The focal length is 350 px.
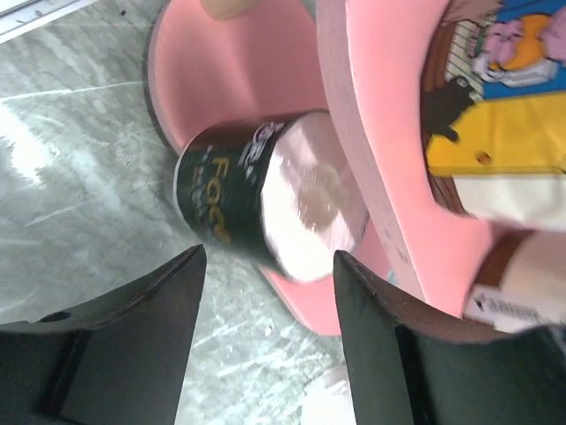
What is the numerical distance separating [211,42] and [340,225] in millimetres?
166

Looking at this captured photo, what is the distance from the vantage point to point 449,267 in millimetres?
191

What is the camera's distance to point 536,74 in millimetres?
118

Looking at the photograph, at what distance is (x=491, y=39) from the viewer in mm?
130

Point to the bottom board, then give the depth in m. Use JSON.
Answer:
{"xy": [208, 62], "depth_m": 0.257}

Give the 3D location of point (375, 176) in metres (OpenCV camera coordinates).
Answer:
(0.038, -0.016, 0.142)

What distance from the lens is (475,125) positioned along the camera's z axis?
134 mm

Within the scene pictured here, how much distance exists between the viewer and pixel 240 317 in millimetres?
350

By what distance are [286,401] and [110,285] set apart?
0.264 m

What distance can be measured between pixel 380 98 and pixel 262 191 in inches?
2.92

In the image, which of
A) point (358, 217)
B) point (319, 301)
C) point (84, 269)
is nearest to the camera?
point (358, 217)

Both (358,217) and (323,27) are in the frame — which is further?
(358,217)

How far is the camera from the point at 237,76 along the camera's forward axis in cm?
27.5

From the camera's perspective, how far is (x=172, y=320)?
0.106 metres

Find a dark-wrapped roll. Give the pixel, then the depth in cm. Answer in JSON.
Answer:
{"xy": [265, 208], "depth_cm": 18.0}

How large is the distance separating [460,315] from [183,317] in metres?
0.174

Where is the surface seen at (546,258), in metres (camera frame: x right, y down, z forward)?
(0.155, 0.026, 0.200)

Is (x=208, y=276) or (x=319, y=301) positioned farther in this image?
(x=319, y=301)

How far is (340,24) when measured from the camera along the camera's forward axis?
0.385 ft
